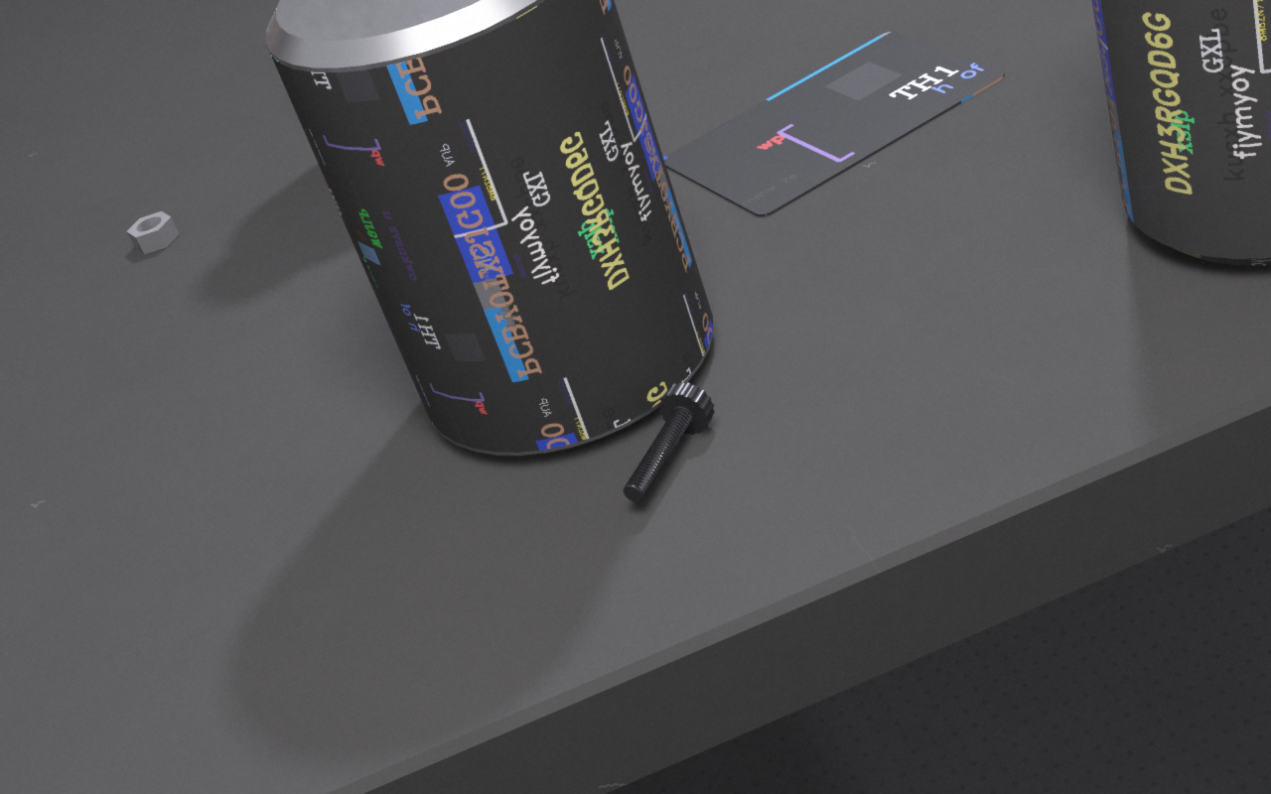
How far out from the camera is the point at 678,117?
0.550 meters

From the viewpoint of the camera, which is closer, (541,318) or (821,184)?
(541,318)

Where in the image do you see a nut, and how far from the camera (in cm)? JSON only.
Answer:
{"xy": [153, 232], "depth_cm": 57.4}

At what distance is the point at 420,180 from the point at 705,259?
116 mm

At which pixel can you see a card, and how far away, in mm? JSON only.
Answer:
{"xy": [830, 121], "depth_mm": 519}

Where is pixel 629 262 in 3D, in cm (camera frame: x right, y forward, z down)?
(-0.1, 40.7, -3.0)

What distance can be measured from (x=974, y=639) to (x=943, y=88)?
1.213 metres

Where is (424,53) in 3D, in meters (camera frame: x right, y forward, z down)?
(-0.042, 0.366, -0.068)

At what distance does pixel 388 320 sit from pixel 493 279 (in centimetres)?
4.0

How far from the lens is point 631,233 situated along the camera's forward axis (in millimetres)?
406

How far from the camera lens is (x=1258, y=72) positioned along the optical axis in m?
0.377

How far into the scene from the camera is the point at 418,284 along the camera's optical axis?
0.403 meters

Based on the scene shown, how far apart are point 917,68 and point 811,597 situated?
215 millimetres

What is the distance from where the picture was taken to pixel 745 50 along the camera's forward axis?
574 mm

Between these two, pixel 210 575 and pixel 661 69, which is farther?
pixel 661 69

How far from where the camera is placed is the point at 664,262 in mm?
417

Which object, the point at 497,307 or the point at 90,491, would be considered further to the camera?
the point at 90,491

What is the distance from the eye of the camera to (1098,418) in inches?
15.16

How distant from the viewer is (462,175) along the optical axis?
0.382 meters
